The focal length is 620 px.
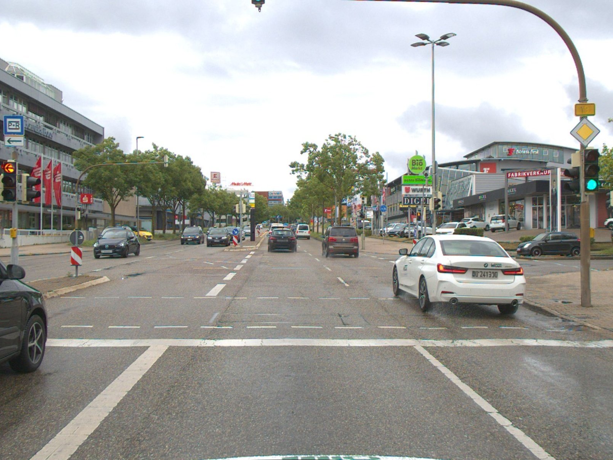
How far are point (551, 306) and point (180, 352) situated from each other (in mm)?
8050

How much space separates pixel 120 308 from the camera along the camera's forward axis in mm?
11258

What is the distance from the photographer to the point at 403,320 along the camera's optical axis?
34.2 feet

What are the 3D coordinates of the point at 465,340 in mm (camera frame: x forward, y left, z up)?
(8742, -2240, -1477)

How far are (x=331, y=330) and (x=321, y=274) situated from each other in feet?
35.4

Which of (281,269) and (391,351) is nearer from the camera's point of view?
(391,351)

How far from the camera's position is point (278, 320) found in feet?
33.0

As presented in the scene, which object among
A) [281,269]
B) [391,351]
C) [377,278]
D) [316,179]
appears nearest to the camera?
[391,351]

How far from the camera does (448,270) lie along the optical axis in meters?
10.9

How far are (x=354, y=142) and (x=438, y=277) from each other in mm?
51359

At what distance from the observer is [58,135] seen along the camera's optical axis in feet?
261

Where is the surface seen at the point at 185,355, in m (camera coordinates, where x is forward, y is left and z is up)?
(7.29, 1.43, -1.41)

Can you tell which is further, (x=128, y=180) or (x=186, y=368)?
(x=128, y=180)

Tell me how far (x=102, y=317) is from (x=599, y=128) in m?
10.0

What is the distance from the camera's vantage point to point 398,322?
10203 millimetres

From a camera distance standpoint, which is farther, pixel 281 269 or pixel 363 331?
pixel 281 269

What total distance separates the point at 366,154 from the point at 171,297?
4692 centimetres

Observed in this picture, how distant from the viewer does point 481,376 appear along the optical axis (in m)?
6.58

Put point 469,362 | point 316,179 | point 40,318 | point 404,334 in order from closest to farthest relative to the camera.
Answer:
1. point 40,318
2. point 469,362
3. point 404,334
4. point 316,179

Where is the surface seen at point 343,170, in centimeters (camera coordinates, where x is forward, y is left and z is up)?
(5905, -357, 540)

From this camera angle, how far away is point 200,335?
8.66m

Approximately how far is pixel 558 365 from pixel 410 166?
55.6 meters

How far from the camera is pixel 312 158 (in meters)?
57.9
